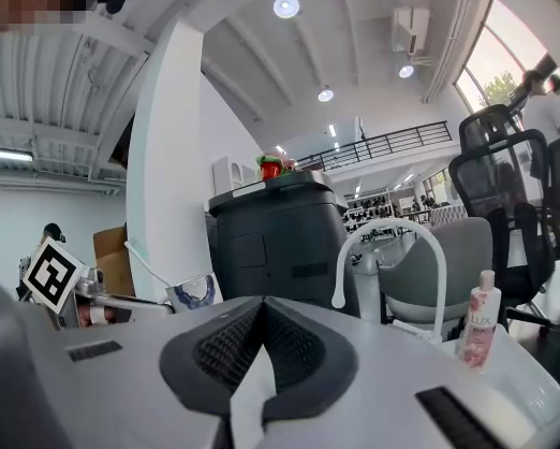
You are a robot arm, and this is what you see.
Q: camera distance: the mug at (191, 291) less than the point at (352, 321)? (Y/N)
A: N
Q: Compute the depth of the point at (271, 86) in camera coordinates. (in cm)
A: 404.7 centimetres
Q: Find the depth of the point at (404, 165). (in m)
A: 4.420 metres
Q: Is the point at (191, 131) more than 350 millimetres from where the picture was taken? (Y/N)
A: Y
